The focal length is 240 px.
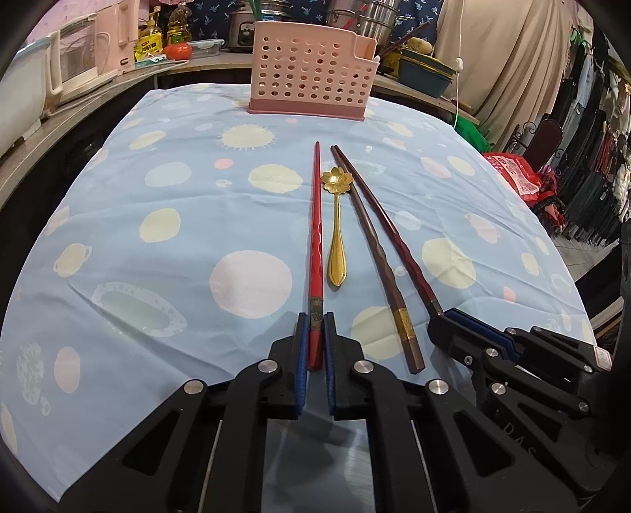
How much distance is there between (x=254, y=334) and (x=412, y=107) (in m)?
0.92

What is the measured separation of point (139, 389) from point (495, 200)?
42.2cm

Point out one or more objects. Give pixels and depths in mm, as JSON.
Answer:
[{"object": "pink holder", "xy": [312, 74], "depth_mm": 270}, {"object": "red chopstick", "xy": [315, 221], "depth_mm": 175}]

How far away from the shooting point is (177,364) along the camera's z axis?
0.10m

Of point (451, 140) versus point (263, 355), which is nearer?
point (263, 355)

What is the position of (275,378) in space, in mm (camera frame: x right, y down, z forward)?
(-14, 42, 75)

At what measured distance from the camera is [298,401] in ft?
0.22

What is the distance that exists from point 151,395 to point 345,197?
0.20 m

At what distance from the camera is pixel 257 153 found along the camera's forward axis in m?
0.23

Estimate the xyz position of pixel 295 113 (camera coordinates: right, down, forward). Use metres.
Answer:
(-0.029, -0.212, 0.315)

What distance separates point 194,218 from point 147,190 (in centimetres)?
7.0

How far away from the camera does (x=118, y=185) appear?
0.17m

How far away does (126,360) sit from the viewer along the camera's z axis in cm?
9.2

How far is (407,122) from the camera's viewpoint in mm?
393

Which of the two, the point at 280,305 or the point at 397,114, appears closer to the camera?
the point at 280,305

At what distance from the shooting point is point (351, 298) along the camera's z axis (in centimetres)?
14.3

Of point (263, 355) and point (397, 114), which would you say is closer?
point (263, 355)

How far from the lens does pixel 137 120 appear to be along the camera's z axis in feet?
0.89
